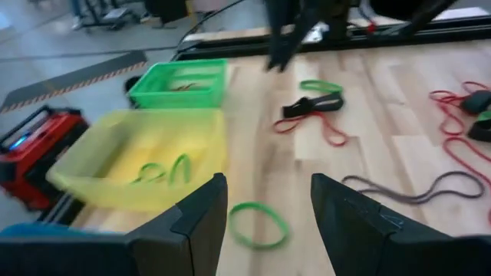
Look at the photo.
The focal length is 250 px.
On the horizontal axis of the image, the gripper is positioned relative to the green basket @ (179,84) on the right.
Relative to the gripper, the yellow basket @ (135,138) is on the left.
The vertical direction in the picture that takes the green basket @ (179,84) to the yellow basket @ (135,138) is down.
